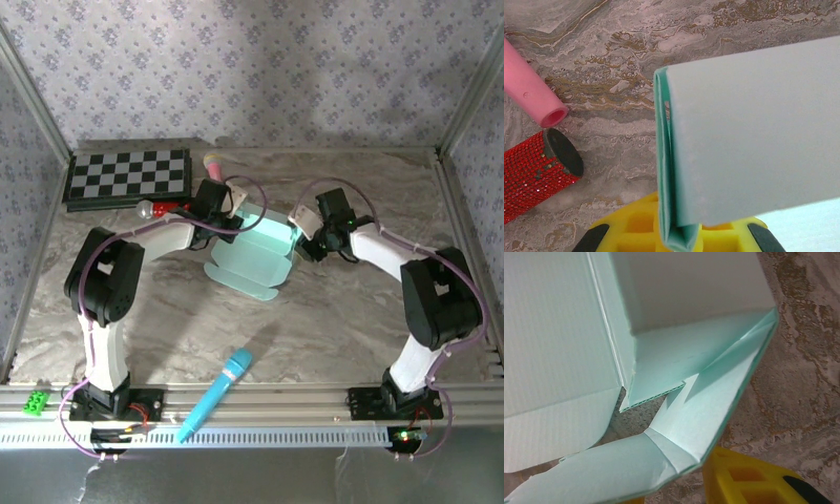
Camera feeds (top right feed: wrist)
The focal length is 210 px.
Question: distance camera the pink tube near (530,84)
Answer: The pink tube near (530,84) sits about 14.2 cm away.

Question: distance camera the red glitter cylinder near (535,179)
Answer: The red glitter cylinder near (535,179) sits about 11.4 cm away.

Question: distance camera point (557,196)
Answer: Point (557,196) sits about 14.5 cm away.

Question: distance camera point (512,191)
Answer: Point (512,191) sits about 11.2 cm away.

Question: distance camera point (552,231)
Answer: Point (552,231) sits about 13.9 cm away.

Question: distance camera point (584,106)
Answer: Point (584,106) sits about 16.1 cm away.

